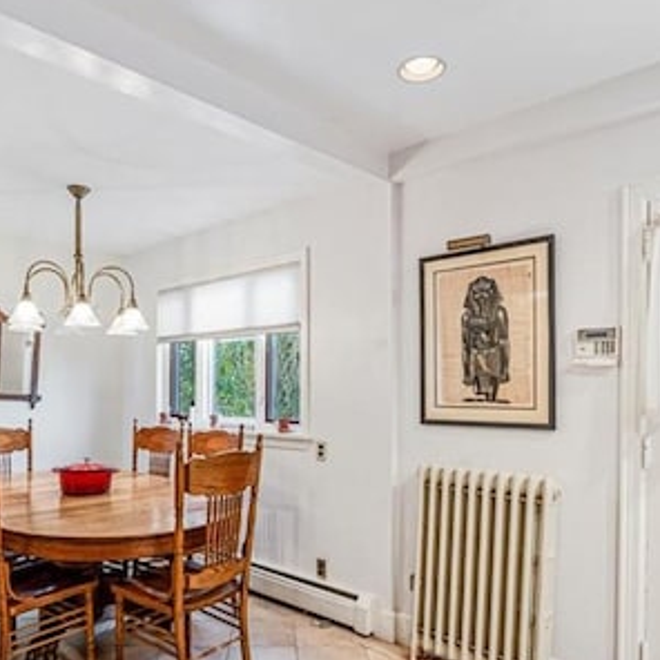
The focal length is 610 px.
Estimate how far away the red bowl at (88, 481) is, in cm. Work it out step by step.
Endpoints: (58, 478), (114, 473)
Actual size ≈ 27.2 cm
Size in pixels = √((114 − 58)² + (478 − 473)²) = 56 px
Depth = focal length × actual size / size in pixels = 610 × 27.2 / 56 = 296.3 cm
